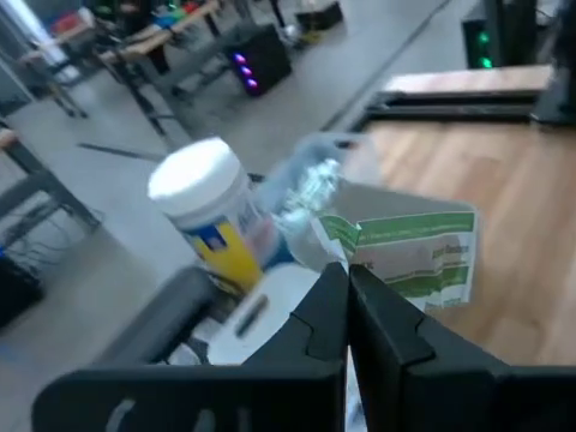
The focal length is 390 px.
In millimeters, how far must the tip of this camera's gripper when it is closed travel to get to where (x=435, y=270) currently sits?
27

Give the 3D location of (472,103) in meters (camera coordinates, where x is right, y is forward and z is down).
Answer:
(0.328, 0.671, -0.200)

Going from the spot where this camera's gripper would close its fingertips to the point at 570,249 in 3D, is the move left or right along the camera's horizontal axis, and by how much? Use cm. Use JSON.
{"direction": "right", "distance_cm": 29.5}

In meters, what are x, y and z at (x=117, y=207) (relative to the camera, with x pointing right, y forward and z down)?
(-1.316, 3.079, -0.069)

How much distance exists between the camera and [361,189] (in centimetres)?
51.0

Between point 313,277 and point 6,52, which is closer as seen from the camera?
point 313,277

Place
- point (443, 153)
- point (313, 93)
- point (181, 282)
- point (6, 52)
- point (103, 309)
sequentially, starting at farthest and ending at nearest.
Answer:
point (6, 52) → point (313, 93) → point (103, 309) → point (443, 153) → point (181, 282)

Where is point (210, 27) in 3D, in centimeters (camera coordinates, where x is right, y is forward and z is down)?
(-72.5, 371.1, -178.2)

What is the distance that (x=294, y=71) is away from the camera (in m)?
3.77

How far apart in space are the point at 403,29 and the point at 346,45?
22.39 inches

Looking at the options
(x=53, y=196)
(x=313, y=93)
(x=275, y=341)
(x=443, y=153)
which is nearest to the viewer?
(x=275, y=341)

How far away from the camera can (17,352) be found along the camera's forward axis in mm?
2206

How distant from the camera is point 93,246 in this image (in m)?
2.78

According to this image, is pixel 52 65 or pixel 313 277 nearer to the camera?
pixel 313 277

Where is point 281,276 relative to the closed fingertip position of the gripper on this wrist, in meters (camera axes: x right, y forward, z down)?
(-0.024, 0.349, 0.051)

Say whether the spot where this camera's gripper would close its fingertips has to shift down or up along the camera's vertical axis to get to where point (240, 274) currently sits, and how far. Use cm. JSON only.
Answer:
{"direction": "down", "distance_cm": 5.2}

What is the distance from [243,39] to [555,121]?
3279 mm

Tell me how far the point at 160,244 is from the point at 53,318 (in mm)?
722

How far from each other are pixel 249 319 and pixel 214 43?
3516mm

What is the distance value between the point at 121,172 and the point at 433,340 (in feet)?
12.57

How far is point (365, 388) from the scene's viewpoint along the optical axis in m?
0.08

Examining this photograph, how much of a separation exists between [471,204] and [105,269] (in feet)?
7.97

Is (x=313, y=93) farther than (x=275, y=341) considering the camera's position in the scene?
Yes

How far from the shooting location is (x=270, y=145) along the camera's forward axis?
110.33 inches

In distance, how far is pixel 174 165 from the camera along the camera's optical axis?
0.46 meters

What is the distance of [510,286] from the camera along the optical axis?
406 millimetres

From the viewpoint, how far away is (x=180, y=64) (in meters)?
3.39
